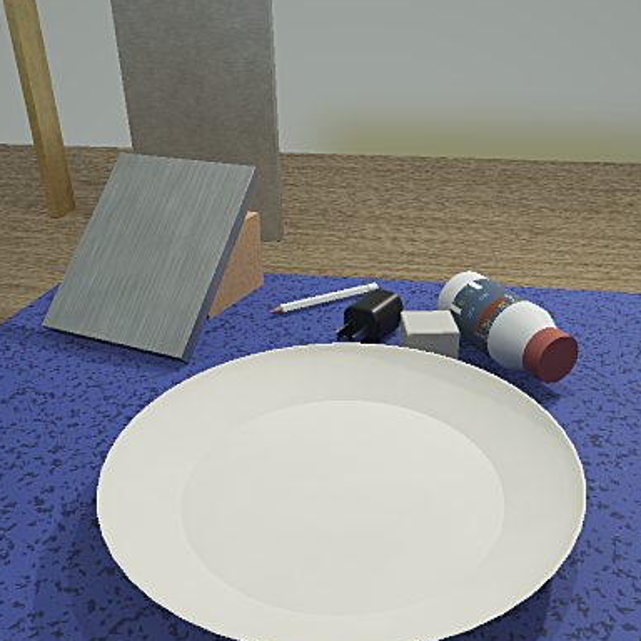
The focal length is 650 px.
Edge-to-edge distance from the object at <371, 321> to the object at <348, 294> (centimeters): 4.2
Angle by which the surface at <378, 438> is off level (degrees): 0
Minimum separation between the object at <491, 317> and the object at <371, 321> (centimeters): 2.3
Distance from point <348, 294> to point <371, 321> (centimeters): 8.4
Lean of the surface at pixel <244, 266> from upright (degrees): 0
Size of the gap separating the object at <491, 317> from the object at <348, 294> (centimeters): 8.1
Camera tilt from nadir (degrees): 65
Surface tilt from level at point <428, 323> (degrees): 0
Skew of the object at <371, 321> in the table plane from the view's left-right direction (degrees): 56
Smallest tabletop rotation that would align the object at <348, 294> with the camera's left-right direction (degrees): 29
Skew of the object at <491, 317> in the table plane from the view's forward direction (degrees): 23
